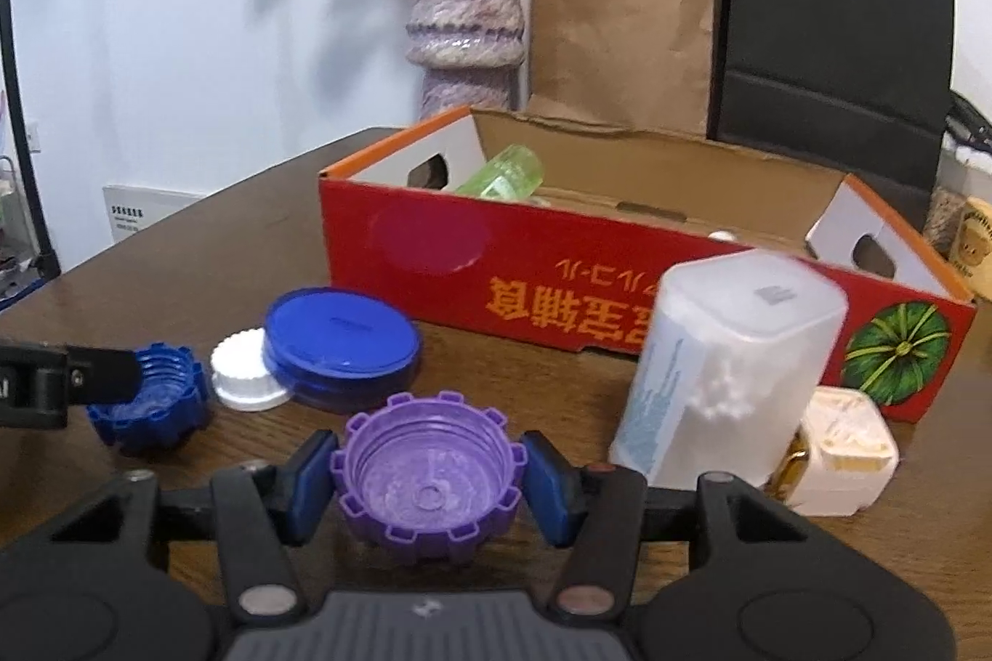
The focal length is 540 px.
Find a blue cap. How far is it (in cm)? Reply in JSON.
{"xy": [166, 411], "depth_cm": 18.0}
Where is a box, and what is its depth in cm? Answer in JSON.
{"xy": [566, 273], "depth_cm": 22.4}
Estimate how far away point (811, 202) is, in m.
0.346
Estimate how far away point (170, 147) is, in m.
0.928
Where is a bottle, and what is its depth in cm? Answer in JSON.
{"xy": [509, 178], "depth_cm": 30.2}
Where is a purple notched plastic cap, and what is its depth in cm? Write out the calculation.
Pixel: (429, 473)
Opposite edges: (334, 480), (522, 474)
Span in the image = √((522 − 334)² + (480 − 474)²) = 188 px
Real span ≈ 4.5 cm
Distance = focal length × real span ÷ span in the image = 540 × 4.5 ÷ 188 = 12.9 cm
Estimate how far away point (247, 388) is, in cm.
20.8
